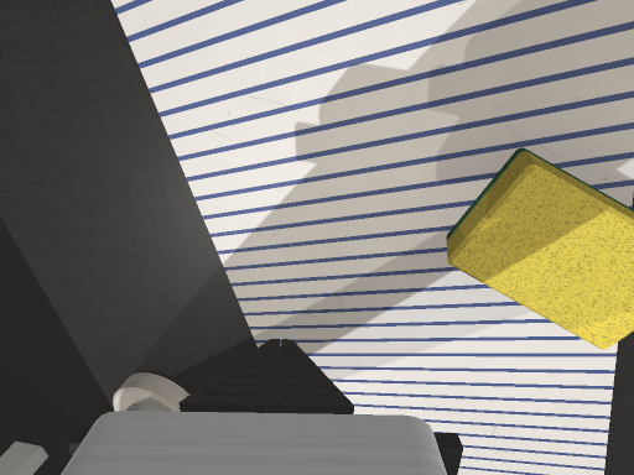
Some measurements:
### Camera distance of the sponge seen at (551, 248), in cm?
About 18.6 centimetres.

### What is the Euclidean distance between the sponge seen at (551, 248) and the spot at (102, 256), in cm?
Best guess: 32.3 centimetres.

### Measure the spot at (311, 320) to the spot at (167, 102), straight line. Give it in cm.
They're about 18.0 centimetres apart.

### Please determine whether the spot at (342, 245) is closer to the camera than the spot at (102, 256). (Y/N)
Y

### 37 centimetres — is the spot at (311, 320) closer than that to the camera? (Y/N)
Y

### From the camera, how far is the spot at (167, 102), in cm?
Estimated at 23.4 centimetres.

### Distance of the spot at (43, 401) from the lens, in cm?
Estimated at 193.8 centimetres.

